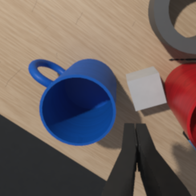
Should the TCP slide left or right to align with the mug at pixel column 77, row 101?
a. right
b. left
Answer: b.
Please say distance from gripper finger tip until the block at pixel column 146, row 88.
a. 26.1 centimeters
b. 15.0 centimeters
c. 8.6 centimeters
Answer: b.
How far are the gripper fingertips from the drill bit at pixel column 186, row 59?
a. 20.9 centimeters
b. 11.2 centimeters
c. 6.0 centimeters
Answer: a.
